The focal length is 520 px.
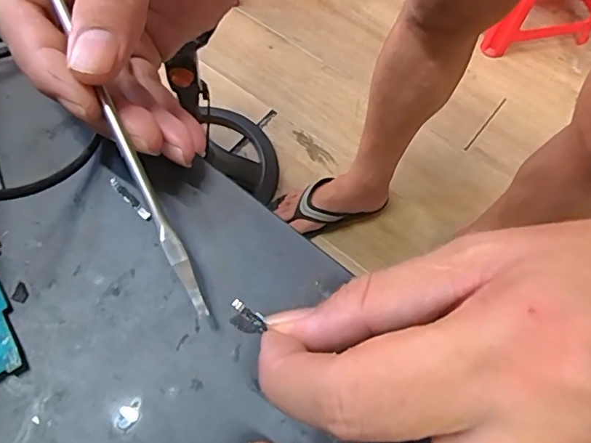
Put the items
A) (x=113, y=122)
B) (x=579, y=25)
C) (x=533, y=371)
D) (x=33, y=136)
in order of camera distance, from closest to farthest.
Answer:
(x=533, y=371)
(x=113, y=122)
(x=33, y=136)
(x=579, y=25)

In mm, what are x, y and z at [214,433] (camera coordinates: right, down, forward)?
(-26, 69, 167)

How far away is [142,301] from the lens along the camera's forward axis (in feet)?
0.606

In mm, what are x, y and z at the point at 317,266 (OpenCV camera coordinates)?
(8, 17, 195)

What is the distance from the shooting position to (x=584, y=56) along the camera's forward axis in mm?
1320

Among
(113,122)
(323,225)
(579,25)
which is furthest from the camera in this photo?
(579,25)

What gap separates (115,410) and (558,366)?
5.17 inches

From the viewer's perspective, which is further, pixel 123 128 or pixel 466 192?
pixel 466 192

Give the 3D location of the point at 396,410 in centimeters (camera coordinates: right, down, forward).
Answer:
(2.3, 4.4, 12.2)

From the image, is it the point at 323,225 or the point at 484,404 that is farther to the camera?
the point at 323,225

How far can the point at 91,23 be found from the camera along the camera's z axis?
0.170 meters

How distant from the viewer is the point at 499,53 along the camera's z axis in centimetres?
127.0

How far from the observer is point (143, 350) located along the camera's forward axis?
17.7 cm

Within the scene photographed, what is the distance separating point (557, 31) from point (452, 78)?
2.143ft

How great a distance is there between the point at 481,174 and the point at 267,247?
3.405 ft

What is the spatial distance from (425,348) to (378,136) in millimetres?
803

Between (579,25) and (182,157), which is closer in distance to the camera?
(182,157)

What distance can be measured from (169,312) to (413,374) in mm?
96

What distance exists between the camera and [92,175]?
0.206m

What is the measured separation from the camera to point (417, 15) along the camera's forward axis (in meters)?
0.695

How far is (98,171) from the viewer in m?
0.207

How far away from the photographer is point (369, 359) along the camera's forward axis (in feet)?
0.422

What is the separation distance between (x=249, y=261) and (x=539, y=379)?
0.110 meters
